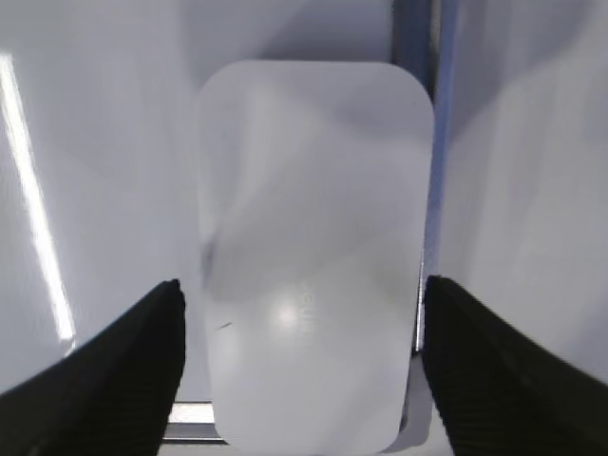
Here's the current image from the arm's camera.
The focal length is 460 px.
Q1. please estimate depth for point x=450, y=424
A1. 10.4 centimeters.

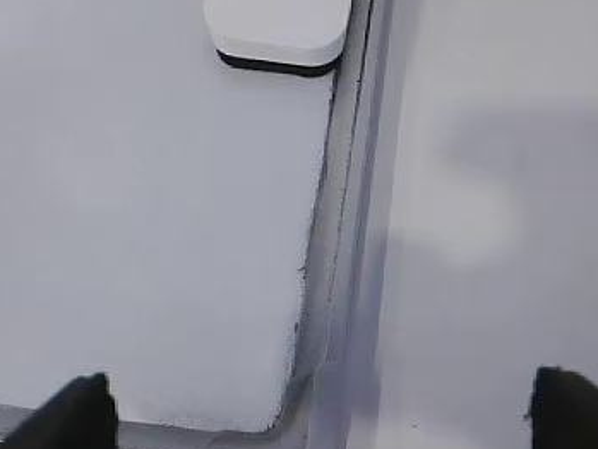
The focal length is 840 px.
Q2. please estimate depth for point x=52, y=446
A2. 9.6 centimeters.

